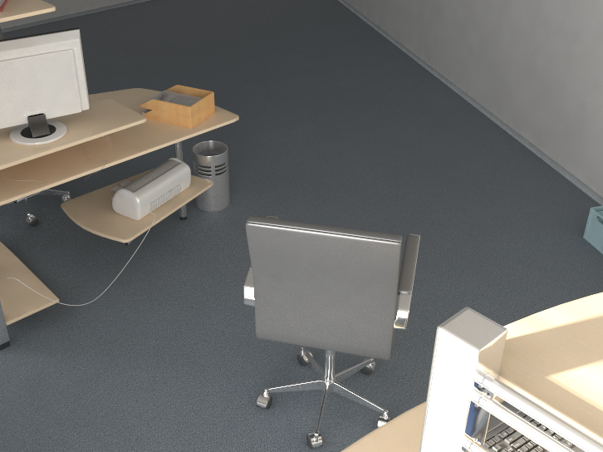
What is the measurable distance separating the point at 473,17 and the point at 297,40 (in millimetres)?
2008

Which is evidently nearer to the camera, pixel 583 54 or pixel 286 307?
pixel 286 307

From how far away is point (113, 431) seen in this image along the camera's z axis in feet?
9.59

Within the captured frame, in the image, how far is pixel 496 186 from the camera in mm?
4694

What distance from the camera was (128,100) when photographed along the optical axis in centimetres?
392

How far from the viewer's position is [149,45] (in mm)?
6963

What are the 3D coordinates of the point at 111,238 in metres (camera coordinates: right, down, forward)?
(-0.94, 0.06, 3.61)

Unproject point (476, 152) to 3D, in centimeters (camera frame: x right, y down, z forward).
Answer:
(119, -50, 510)

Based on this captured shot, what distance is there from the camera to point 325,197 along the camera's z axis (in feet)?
14.9

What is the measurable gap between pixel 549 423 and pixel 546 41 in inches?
167

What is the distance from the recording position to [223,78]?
6234 millimetres

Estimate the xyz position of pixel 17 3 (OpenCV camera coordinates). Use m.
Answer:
(-1.13, -0.89, 2.85)

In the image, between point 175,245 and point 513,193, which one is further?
point 513,193

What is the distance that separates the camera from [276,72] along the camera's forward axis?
637cm

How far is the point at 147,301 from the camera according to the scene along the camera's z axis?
3635 millimetres

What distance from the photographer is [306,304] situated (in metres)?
2.54

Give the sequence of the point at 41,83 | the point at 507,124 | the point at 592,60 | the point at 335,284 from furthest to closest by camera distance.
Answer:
the point at 507,124
the point at 592,60
the point at 41,83
the point at 335,284

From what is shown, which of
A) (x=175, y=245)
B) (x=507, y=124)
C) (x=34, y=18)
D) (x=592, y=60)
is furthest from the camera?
(x=34, y=18)

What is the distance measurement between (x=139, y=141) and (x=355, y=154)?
6.31 ft

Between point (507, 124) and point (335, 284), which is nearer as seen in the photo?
point (335, 284)

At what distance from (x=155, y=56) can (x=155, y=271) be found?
343cm

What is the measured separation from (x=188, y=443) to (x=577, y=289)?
2.11 meters

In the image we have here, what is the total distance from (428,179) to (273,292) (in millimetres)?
2464
